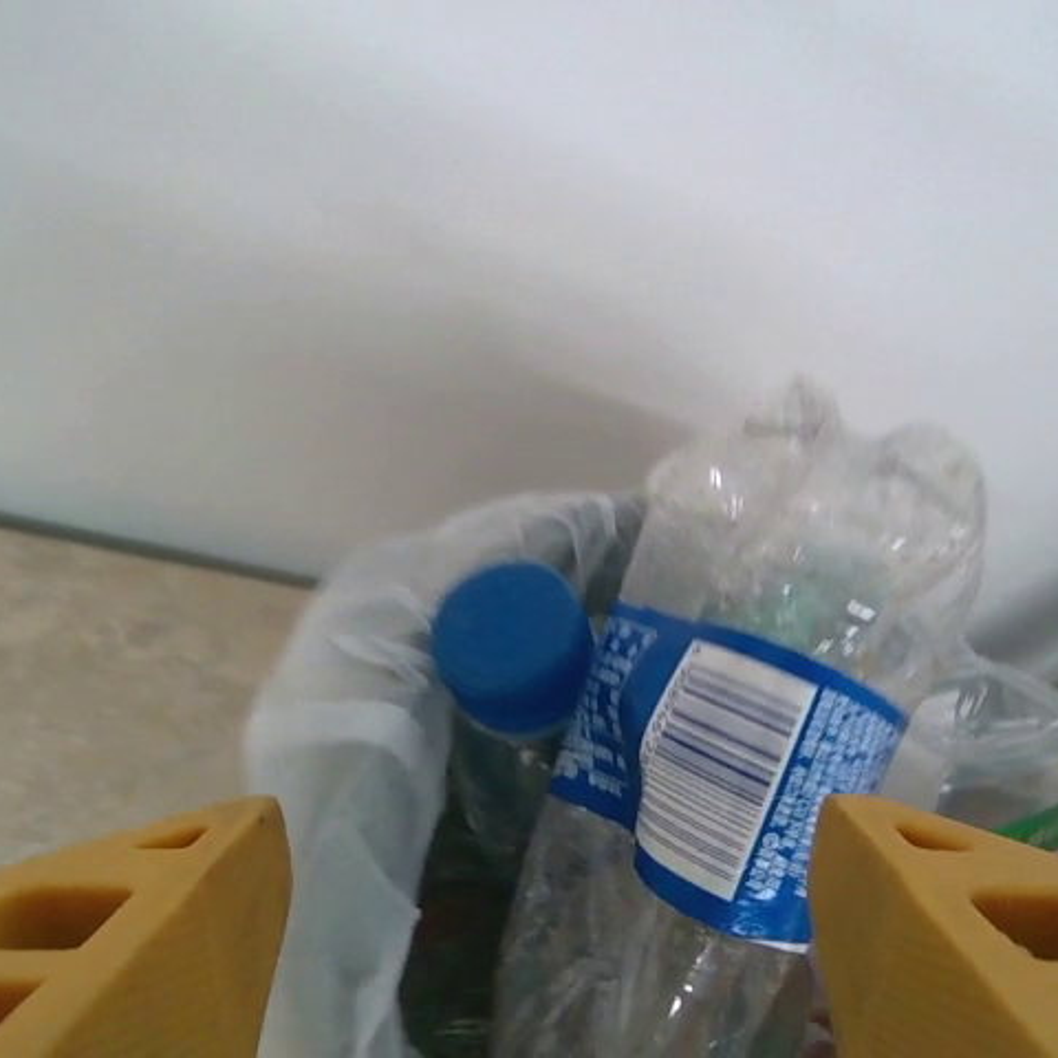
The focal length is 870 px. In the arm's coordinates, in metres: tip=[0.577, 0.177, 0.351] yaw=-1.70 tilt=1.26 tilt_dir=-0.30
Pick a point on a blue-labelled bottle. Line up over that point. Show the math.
Blue-labelled bottle: pixel (750, 772)
Spot straight below the gripper: (359, 990)
Offset right in the picture ≈ 0.045 m
Offset up in the picture ≈ 0.026 m
Picture right, in the arm's axes = (cos(yaw), sin(yaw)) = (cos(-1.70), sin(-1.70)) = (-0.129, -0.992)
Picture up, in the arm's axes = (-sin(yaw), cos(yaw)) = (0.992, -0.129)
Move = offset right × picture right + offset up × picture up = 0.045 × (-0.129, -0.992) + 0.026 × (0.992, -0.129) = (0.020, -0.048) m
Goal = tip + move = (0.577, 0.177) + (0.020, -0.048) = (0.597, 0.129) m
Distance to move = √(0.020² + (-0.048)²) = 0.052 m
Lined up before moving (within 0.02 m)? 0.052 ≥ 0.02, so no
